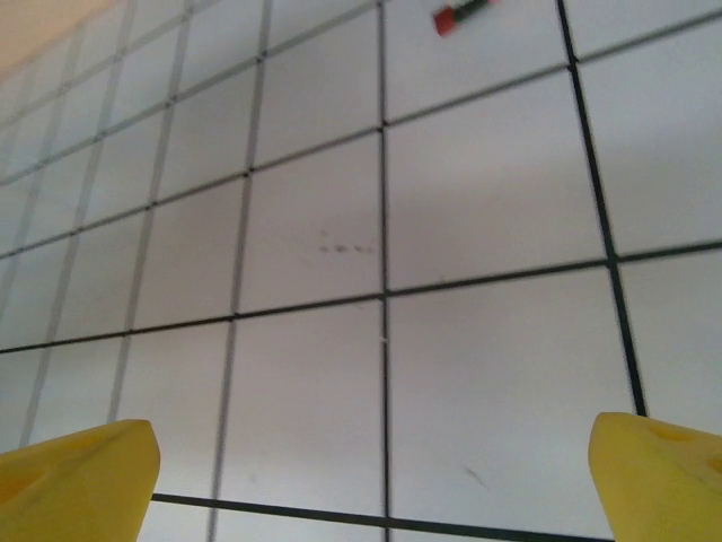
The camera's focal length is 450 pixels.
Distance of the surface at (107,160) from camera < 30 cm?

No

Find the distance between the surface at (415,24) and the camera. Answer in centimeters. Leave out the unit.

26.6

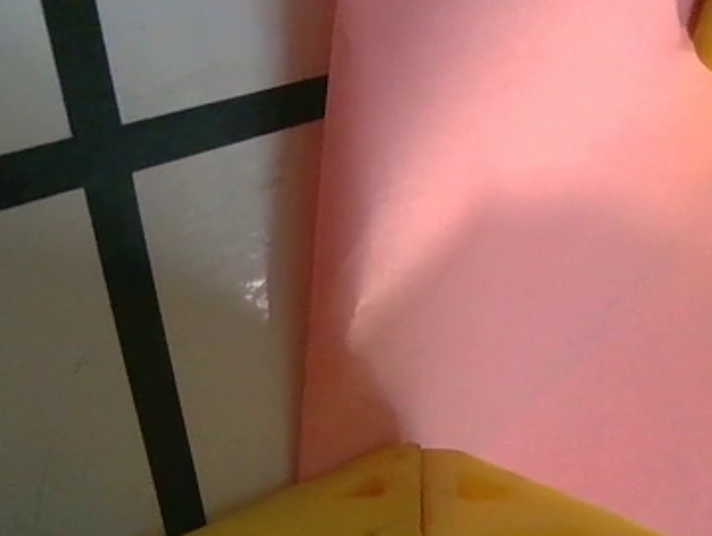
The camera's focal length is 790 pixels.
Distance of the surface at (593,247) from camera < 5.3 cm?

No

Find the distance between the surface at (703,171) and the camera. Answer in centimeters. Leave out the unit.

12.0

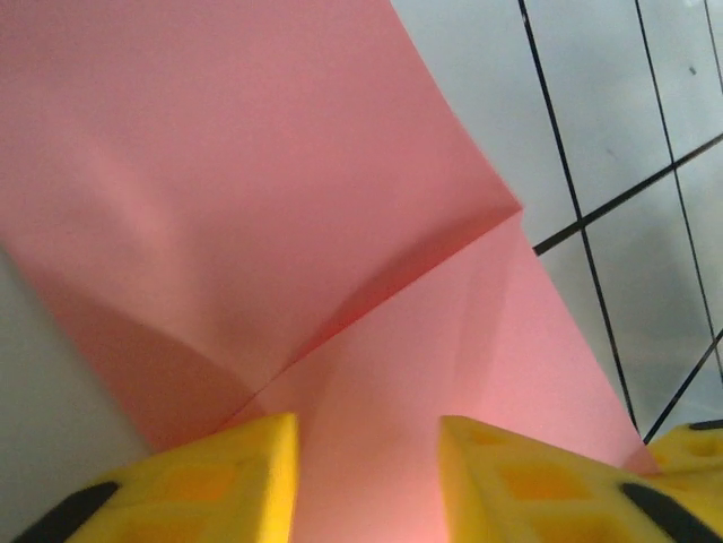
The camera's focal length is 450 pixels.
Distance of the surface at (252,362) from camera < 20 cm?

Yes

Find the distance between the surface at (365,180) and the camera. Answer in centimeters. Leave out the unit.

11.4

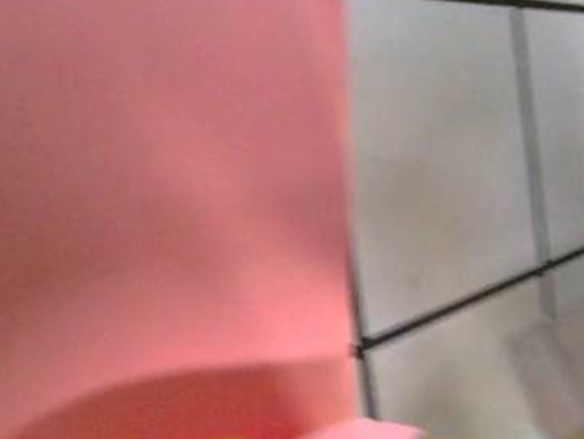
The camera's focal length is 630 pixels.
Distance of the surface at (529,100) from camera < 55 cm?

Yes

Find the distance between the surface at (18,359) and the camera. Answer in centimeters. Leave out the unit.

12.0

